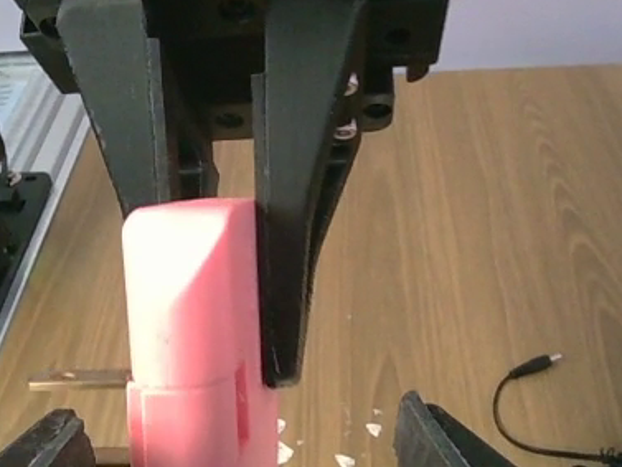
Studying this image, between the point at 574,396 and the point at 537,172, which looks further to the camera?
the point at 537,172

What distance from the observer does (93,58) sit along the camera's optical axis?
12.6cm

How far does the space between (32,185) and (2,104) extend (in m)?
0.156

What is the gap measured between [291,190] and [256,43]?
0.165ft

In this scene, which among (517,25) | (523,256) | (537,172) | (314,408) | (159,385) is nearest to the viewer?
(159,385)

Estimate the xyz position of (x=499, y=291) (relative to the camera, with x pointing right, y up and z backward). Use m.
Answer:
(0.128, -0.039, -0.459)

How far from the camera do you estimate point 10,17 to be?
2.211 feet

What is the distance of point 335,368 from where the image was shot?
0.419 meters

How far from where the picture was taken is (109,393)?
0.409 m

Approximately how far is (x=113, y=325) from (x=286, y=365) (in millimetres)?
349

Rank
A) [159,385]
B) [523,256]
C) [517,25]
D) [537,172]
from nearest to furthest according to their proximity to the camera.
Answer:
1. [159,385]
2. [523,256]
3. [537,172]
4. [517,25]

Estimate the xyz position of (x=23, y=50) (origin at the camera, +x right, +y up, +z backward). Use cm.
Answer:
(-32.6, 20.9, -70.0)

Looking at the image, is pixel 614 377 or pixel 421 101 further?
pixel 421 101

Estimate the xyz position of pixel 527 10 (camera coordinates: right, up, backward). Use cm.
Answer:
(21.1, 21.9, -65.3)

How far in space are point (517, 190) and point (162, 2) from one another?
17.27 inches

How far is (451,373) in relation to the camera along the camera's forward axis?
1.363 feet

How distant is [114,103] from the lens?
125 millimetres

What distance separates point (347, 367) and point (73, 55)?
326 millimetres

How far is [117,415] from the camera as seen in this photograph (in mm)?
398

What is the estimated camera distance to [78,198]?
540mm

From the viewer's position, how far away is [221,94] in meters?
0.170

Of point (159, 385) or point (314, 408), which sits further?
point (314, 408)

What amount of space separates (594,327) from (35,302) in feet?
1.270
